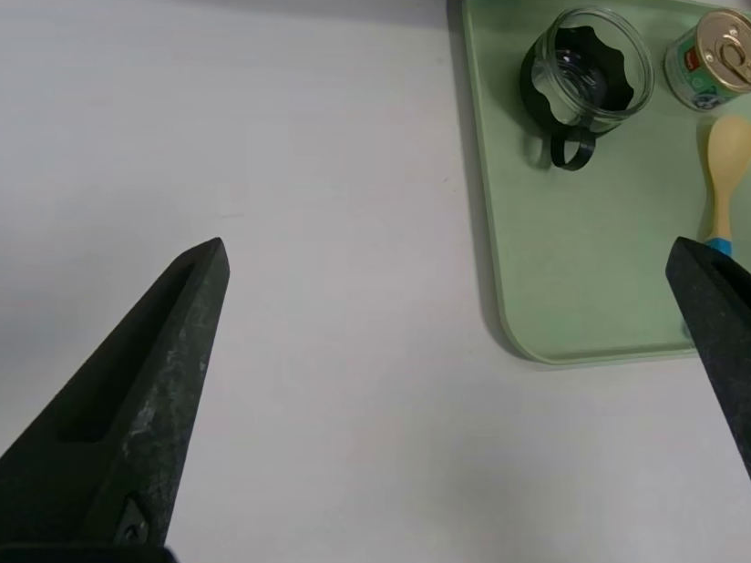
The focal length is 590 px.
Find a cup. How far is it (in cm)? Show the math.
Position in the image: (589, 74)
Edge pixels: (537, 124), (634, 29)
Span in the image = sqrt((634 - 537)**2 + (124 - 29)**2) = 136 px
True span ~ 8.5 cm
Depth = focal length * true span / span in the image = 590 * 8.5 / 136 = 36.9 cm
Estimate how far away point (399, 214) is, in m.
0.346
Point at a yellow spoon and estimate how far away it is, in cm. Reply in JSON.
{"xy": [730, 138], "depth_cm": 43.2}
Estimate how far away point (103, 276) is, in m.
0.290
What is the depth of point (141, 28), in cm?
32.2
